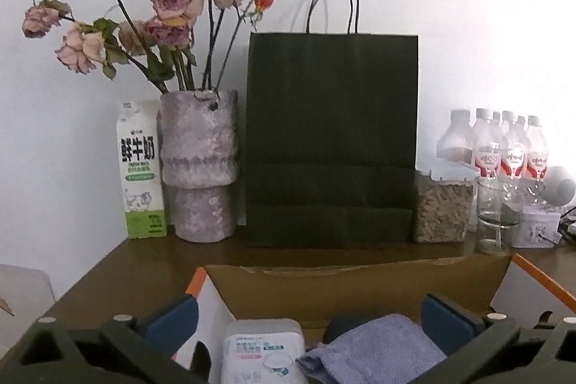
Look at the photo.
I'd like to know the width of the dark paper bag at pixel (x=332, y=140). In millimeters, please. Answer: 252mm.
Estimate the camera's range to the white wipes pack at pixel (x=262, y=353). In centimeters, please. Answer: 24cm.
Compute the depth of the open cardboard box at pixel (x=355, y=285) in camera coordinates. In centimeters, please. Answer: 33cm.
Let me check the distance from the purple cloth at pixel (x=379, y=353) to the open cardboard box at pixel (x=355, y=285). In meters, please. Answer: 0.10m.
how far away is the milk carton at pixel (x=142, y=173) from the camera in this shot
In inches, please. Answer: 21in.
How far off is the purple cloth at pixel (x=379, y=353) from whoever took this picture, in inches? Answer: 9in.
